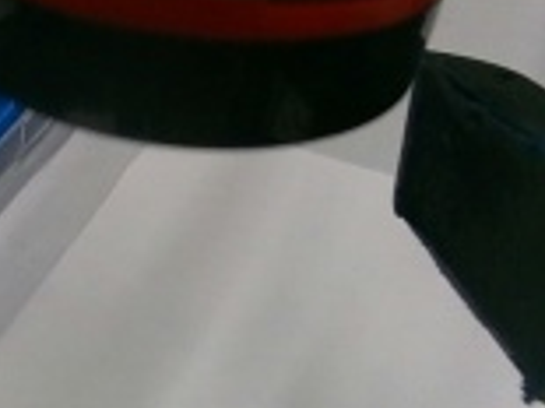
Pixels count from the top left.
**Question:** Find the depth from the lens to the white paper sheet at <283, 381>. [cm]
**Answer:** Somewhere near 17.7 cm.

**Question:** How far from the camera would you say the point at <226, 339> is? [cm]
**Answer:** 18.3 cm or so.

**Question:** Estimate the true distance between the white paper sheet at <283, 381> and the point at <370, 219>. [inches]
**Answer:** My estimate is 2.1 in.

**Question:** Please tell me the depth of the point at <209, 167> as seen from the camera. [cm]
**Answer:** Roughly 21.8 cm.

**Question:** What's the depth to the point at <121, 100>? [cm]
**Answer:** Its depth is about 7.4 cm.

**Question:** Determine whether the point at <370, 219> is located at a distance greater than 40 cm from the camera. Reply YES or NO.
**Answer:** NO

